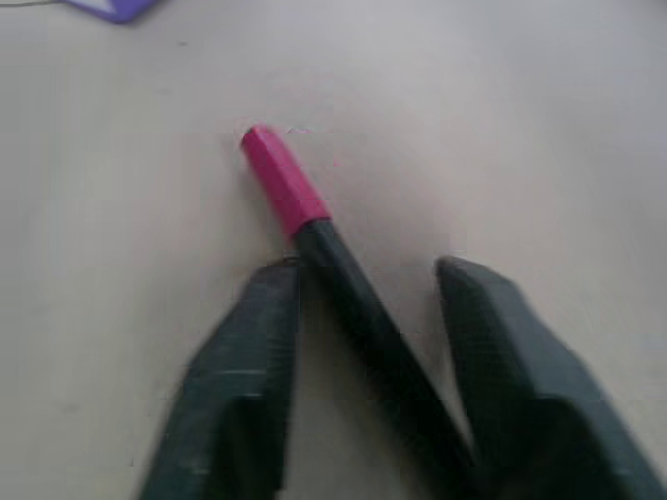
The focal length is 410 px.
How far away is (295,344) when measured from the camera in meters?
0.091

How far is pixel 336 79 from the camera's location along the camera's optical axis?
0.134 meters

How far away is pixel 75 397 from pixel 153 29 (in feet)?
0.391

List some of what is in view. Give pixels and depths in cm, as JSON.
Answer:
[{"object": "pink-capped pen", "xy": [314, 234], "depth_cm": 10.6}]

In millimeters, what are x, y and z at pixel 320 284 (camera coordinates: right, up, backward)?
(-3, -9, -106)

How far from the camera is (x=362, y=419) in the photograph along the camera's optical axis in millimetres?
84

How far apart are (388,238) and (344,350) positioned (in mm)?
32

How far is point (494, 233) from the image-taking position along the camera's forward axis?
11.0 cm

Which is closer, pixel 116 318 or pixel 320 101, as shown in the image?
pixel 116 318

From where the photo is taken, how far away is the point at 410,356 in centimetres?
9.3

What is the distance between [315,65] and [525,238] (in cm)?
8.6

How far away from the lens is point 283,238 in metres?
0.105

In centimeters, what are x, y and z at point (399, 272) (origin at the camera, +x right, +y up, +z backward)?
(1.6, -0.5, -10.1)

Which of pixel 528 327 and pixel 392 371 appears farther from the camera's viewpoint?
pixel 392 371

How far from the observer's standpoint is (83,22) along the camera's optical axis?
13.7cm

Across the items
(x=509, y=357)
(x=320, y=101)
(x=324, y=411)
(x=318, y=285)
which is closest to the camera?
(x=509, y=357)

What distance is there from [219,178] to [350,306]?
51 mm

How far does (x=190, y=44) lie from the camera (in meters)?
0.136
